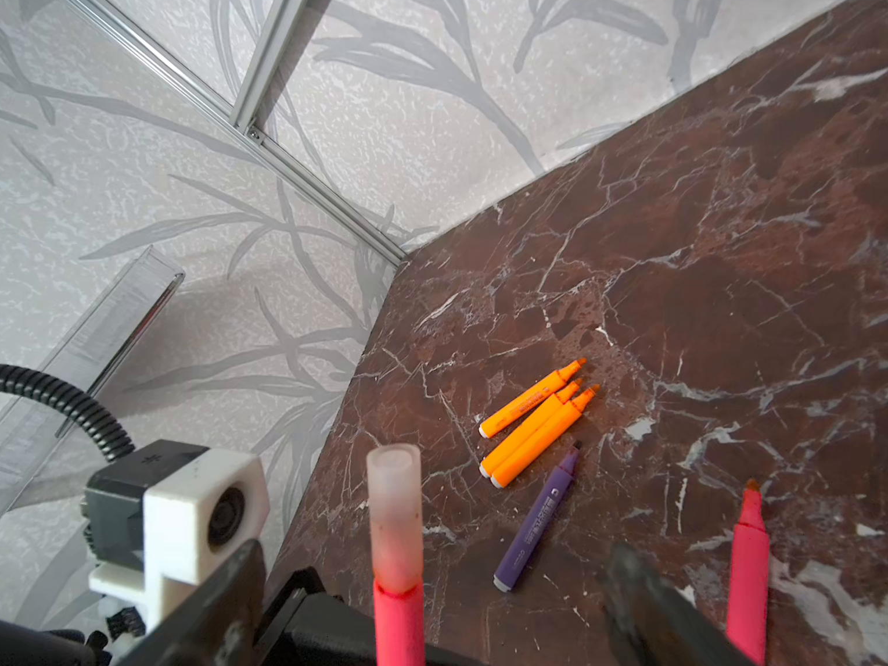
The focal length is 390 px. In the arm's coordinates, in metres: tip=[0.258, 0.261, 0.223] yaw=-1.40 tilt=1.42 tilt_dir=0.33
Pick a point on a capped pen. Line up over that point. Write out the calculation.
Capped pen: pixel (398, 616)
Where the gripper would land: below the image
Error right in the image ≈ -0.030 m
Error up in the image ≈ -0.001 m
Image right, in the arm's axes = (cos(yaw), sin(yaw)) = (cos(-1.40), sin(-1.40)) = (0.170, -0.985)
Image up, in the arm's axes = (-sin(yaw), cos(yaw)) = (0.985, 0.170)
Move = error right × image right + error up × image up = -0.030 × (0.170, -0.985) + (-0.001) × (0.985, 0.170) = (-0.006, 0.029) m
Goal = tip + move = (0.258, 0.261) + (-0.006, 0.029) = (0.252, 0.290) m
Distance to move = √((-0.006)² + 0.029²) = 0.030 m
Lined up already (within 0.02 m)? 0.030 ≥ 0.02, so no
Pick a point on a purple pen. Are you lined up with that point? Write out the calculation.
Purple pen: pixel (537, 526)
Where the gripper would land: below the image
Error right in the image ≈ -0.090 m
Error up in the image ≈ 0.105 m
Image right, in the arm's axes = (cos(yaw), sin(yaw)) = (cos(-1.40), sin(-1.40)) = (0.170, -0.985)
Image up, in the arm's axes = (-sin(yaw), cos(yaw)) = (0.985, 0.170)
Move = error right × image right + error up × image up = -0.090 × (0.170, -0.985) + 0.105 × (0.985, 0.170) = (0.088, 0.106) m
Goal = tip + move = (0.258, 0.261) + (0.088, 0.106) = (0.346, 0.367) m
Distance to move = √(0.088² + 0.106²) = 0.138 m
Lined up (within 0.02 m)? 0.138 ≥ 0.02, so no
